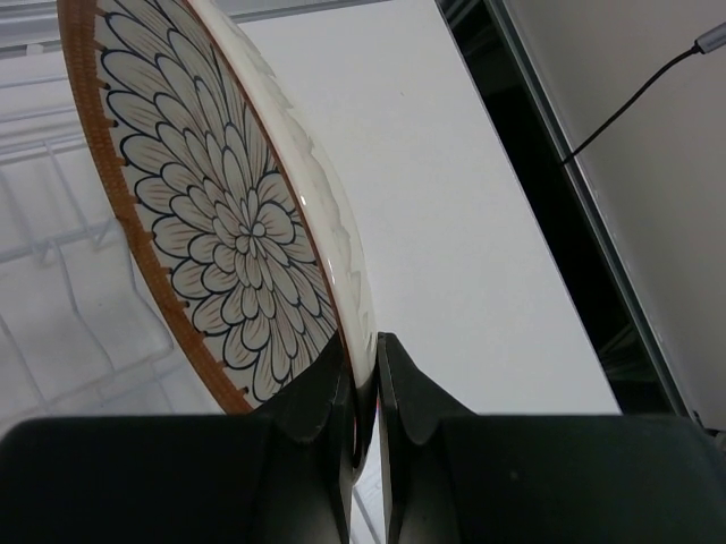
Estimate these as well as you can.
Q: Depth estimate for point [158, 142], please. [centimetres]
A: About 18.9 cm
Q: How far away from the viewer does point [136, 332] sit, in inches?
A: About 12.3 in
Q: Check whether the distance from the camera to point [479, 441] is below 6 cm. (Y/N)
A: Y
